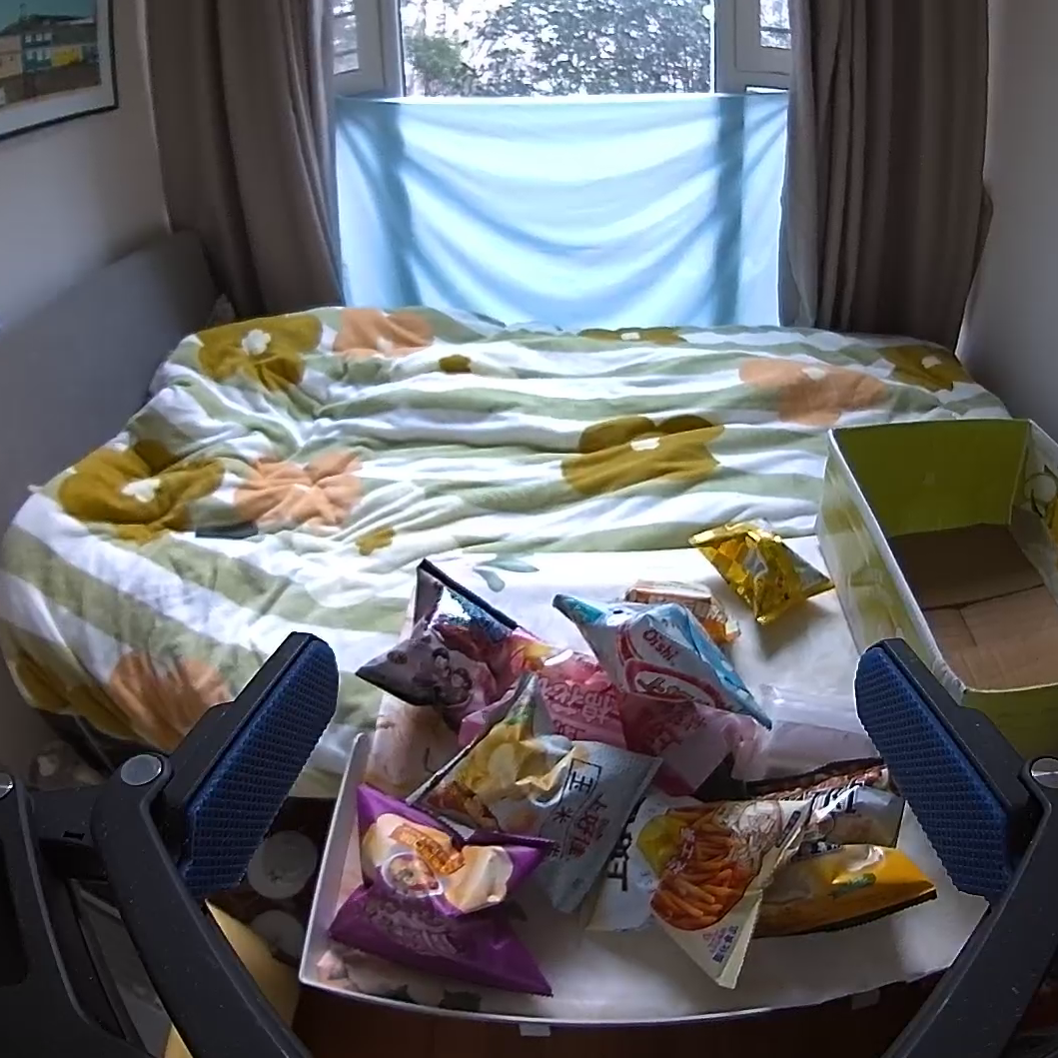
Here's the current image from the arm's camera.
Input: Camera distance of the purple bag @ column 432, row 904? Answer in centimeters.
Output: ~25.3 centimeters
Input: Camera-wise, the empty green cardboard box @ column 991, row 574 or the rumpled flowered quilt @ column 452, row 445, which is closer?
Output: the empty green cardboard box
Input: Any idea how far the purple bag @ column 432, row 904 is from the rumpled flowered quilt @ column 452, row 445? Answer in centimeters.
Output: ~94.2 centimeters
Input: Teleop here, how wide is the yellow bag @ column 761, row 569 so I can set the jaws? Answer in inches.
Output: ~2.6 inches
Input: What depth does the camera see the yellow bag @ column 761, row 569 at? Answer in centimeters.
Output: ~53.0 centimeters
